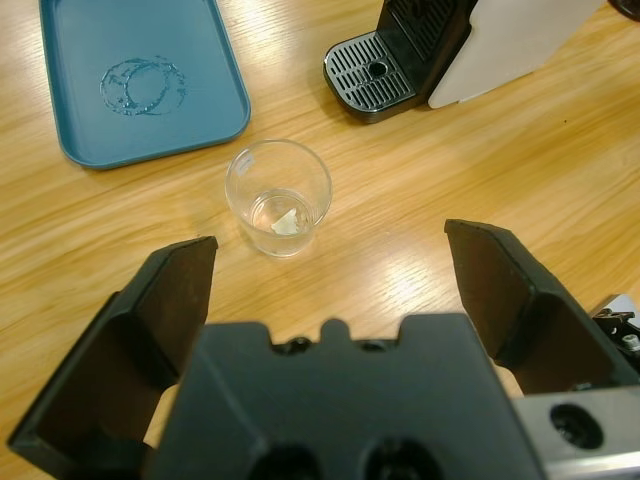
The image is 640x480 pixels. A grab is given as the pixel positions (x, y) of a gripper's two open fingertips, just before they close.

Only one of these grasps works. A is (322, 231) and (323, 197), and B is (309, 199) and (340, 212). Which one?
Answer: B

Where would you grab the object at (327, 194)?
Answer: [[311, 203], [338, 213]]

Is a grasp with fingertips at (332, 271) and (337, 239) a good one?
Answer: No

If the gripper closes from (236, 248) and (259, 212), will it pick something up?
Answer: Yes

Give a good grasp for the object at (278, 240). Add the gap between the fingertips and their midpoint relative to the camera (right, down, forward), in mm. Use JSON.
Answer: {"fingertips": [[217, 187], [250, 190]], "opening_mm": 29, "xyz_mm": [-84, -64, 272]}

